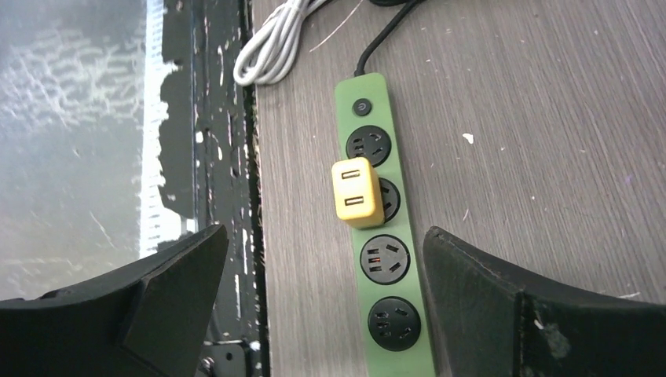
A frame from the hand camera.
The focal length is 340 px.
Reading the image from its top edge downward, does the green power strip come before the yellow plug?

Yes.

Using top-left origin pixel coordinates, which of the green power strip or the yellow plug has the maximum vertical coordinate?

The yellow plug.

